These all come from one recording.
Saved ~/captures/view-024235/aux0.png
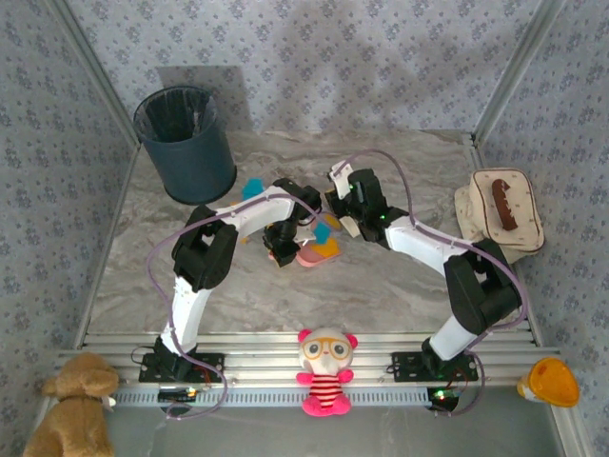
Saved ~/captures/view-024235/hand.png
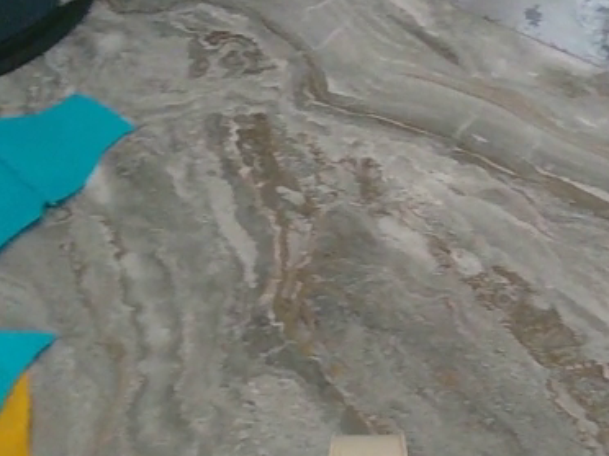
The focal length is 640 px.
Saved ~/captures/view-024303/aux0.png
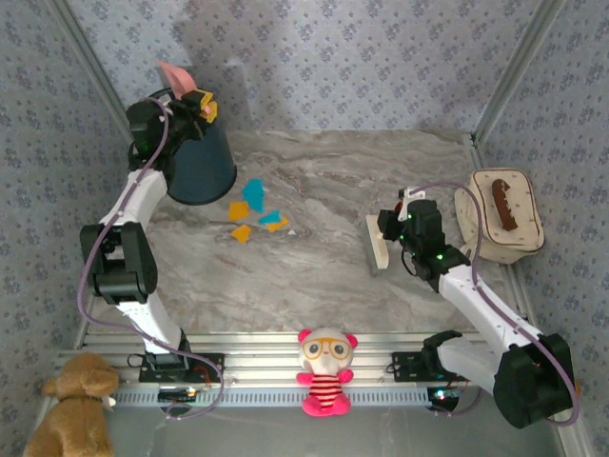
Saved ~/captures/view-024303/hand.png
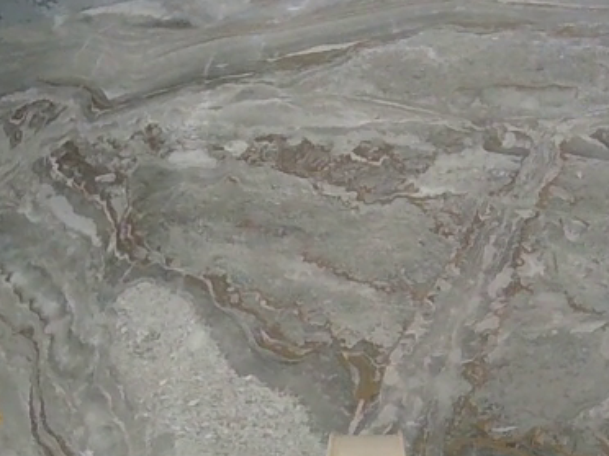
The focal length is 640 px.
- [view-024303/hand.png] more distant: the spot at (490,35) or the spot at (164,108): the spot at (164,108)
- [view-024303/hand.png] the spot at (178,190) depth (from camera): 16.0 inches
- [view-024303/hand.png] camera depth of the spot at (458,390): 10.5 inches
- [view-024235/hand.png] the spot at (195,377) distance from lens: 10.4 inches
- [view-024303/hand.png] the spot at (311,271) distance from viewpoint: 13.1 inches
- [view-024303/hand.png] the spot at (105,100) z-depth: 19.4 inches
